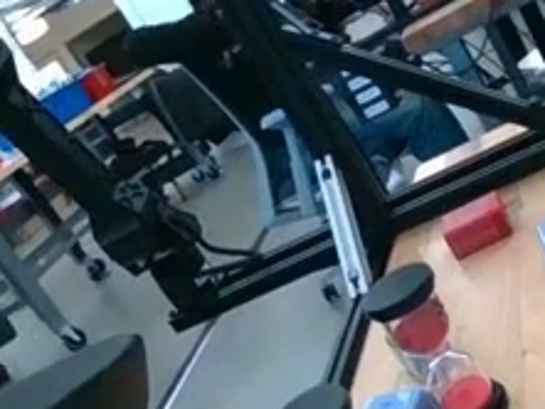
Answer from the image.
Pixel x=124, y=402 and pixel x=99, y=222: how much farther off is the second one, in centimetres? Use a full sentence.
Answer: In this image, pixel x=99, y=222 is behind pixel x=124, y=402 by roughly 77.2 centimetres.
Straight-line distance, pixel x=454, y=25 to pixel x=533, y=291, in centimetres? Use a full sentence.
Answer: Taking depth into account, pixel x=454, y=25 and pixel x=533, y=291 are 140.2 centimetres apart.
Identify the one closer to the camera: pixel x=57, y=235 or pixel x=454, y=25. Use a full sentence.
Answer: Measured from the camera, the closer of pixel x=57, y=235 and pixel x=454, y=25 is pixel x=454, y=25.
How far into the scene is pixel x=533, y=291, counting from the camera, in centimetres? Use a full sentence.
Answer: The camera sees pixel x=533, y=291 at a depth of 56.5 centimetres.
